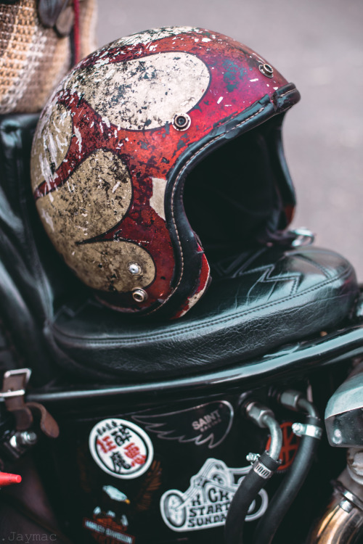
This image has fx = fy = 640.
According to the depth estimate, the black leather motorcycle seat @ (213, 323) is 0.586 meters from the camera.
